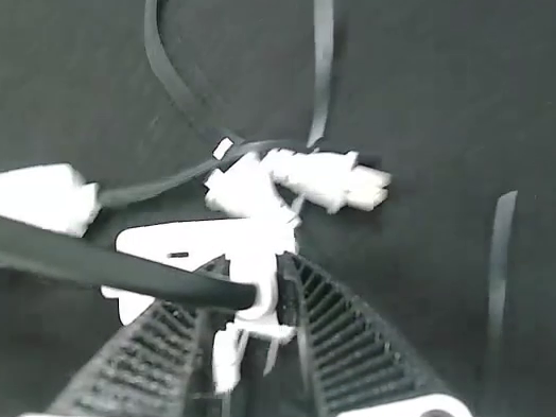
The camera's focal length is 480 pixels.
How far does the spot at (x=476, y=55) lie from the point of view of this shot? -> 9.2 in
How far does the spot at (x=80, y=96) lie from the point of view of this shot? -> 9.9 in
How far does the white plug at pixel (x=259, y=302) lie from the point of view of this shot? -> 4.8 in
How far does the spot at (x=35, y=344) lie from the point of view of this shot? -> 8.4 in
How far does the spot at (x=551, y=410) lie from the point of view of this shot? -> 7.2 in
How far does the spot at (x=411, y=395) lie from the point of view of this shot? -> 3.3 in
